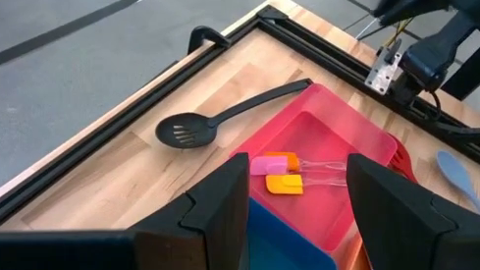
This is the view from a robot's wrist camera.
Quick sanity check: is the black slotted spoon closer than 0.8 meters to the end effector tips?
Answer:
Yes
